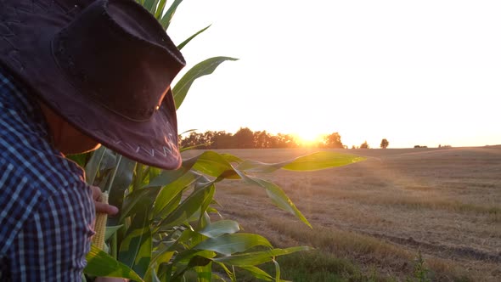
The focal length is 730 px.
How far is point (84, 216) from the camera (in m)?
1.209
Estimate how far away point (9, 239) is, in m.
1.141
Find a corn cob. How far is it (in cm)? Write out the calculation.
Position in the image: (100, 225)
Edge pixels: (98, 247), (104, 192)
Apparent span = √((104 - 98)² + (247 - 192)²) = 55 px
Physical span ≈ 12.0 cm
Distance from the camera = focal length × physical span / apparent span = 730 × 12.0 / 55 = 159.3 cm
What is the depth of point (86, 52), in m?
1.338
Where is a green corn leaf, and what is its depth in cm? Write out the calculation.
Position in the image: (303, 163)
Edge pixels: (239, 168), (364, 158)
Apparent span = √((364 - 239)² + (168 - 158)²) = 125 px
Physical span ≈ 32.0 cm
Distance from the camera = focal length × physical span / apparent span = 730 × 32.0 / 125 = 186.9 cm
